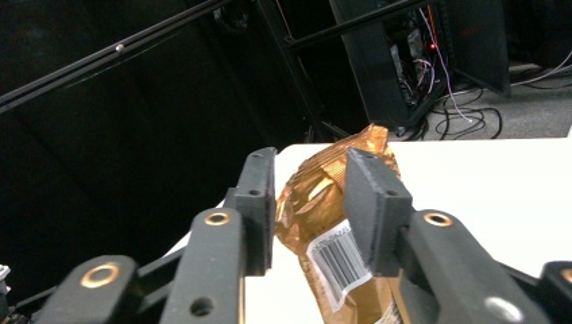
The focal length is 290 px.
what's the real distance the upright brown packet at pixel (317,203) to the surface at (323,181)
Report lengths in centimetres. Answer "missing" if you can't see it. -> 1.1 centimeters
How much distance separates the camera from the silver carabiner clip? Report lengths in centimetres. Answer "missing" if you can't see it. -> missing
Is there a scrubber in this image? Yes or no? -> no
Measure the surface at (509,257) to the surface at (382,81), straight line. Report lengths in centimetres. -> 137.6 centimeters
